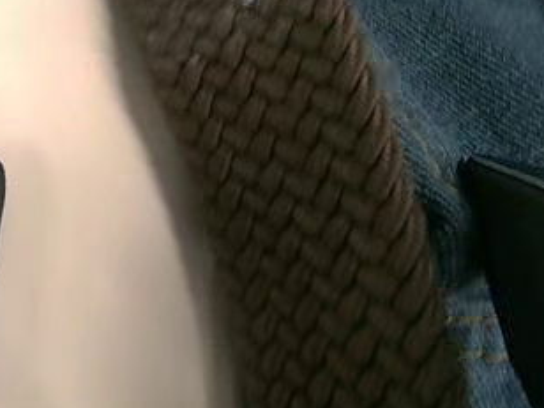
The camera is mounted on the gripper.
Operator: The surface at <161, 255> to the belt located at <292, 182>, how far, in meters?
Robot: Estimated: 0.026 meters.
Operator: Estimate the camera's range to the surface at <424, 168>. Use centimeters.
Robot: Roughly 9.6 centimeters.
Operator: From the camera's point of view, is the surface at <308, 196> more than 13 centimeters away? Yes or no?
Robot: no
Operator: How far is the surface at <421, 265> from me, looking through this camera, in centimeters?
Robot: 8.5 centimeters or so.
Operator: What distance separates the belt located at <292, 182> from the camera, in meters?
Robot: It's about 0.092 meters away.
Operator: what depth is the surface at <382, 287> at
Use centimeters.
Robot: 8.7 centimeters.
